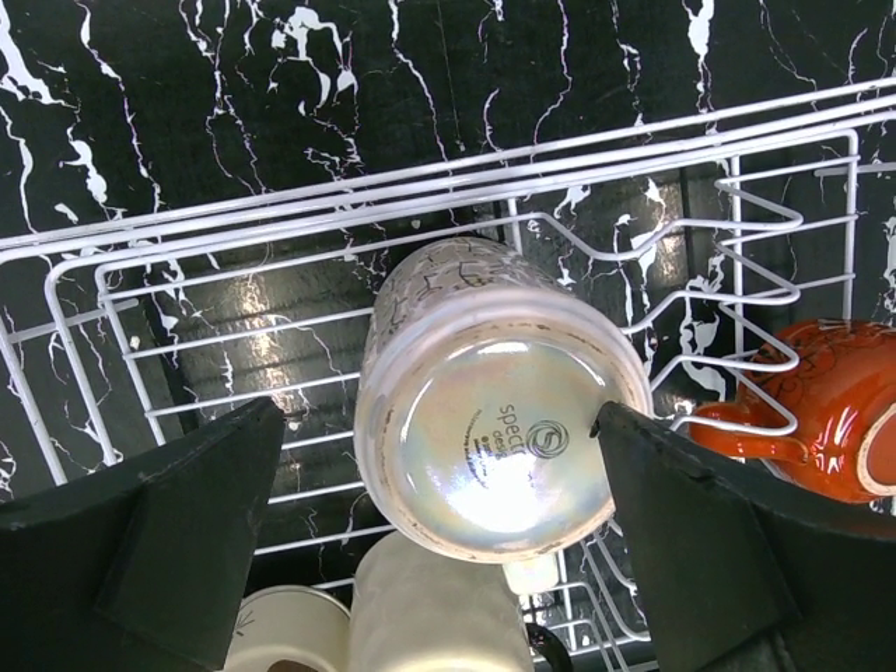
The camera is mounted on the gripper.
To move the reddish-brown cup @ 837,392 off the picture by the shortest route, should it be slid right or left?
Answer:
right
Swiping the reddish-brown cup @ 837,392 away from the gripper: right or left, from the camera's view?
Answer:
right
